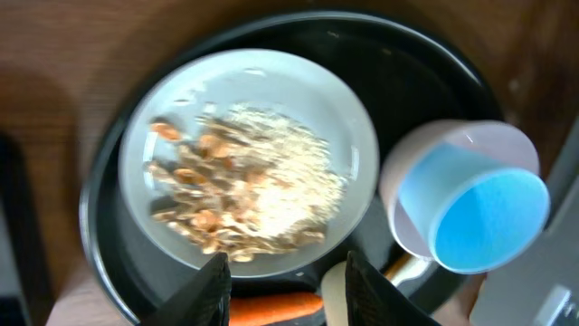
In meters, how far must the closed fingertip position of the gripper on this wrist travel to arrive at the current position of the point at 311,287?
0.228

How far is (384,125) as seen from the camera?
0.240 metres

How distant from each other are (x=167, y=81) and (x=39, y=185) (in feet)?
0.439

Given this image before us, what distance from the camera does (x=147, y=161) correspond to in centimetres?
21.1

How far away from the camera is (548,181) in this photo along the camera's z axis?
0.288 meters

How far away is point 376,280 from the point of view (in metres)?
0.073

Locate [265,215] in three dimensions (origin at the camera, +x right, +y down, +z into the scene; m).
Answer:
(-0.019, 0.041, 0.231)

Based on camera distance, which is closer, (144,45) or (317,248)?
(144,45)

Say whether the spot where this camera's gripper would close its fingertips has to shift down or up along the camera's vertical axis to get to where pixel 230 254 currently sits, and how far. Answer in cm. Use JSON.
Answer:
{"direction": "down", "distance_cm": 4.3}

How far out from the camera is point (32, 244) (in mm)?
220

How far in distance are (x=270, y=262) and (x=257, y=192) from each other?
0.079 m

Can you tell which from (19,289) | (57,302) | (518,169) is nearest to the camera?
(518,169)

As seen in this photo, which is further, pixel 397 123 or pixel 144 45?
pixel 397 123

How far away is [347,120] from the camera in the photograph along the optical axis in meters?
0.222

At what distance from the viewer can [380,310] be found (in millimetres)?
61

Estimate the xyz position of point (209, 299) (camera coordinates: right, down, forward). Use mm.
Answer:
(-20, 33, 71)

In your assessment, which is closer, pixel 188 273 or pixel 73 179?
pixel 73 179

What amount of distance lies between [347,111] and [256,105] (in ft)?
0.219

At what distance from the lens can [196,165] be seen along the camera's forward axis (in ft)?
0.704

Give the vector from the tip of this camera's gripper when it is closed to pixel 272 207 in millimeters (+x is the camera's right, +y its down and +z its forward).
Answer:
(-13, 1, 136)

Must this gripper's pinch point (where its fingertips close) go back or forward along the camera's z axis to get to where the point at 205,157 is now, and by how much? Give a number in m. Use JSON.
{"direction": "forward", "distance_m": 0.119}

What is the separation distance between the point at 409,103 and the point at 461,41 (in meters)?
0.061

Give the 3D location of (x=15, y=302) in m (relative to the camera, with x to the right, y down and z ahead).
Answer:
(-0.233, 0.118, 0.248)

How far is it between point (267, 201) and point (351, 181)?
74 millimetres

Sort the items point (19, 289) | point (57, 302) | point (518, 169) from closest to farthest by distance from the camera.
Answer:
1. point (518, 169)
2. point (19, 289)
3. point (57, 302)

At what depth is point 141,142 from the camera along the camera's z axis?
20.0 cm

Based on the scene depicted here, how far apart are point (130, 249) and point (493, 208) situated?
11.25 inches
